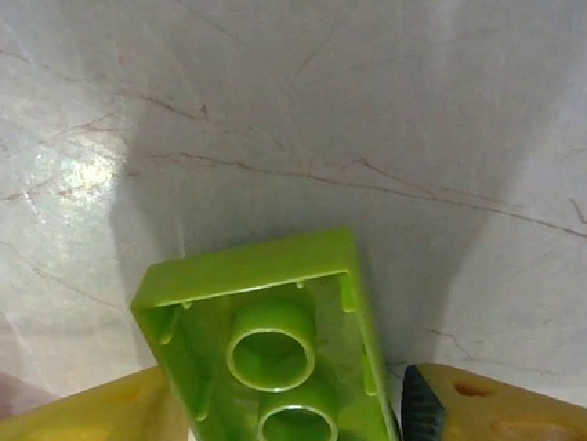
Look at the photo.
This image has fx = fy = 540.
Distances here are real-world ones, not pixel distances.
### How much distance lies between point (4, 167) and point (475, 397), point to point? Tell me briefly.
Going straight from point (4, 167) to point (475, 397) covers 7.7 centimetres.

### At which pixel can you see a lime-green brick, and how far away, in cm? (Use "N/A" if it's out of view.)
(267, 340), 8.4 centimetres

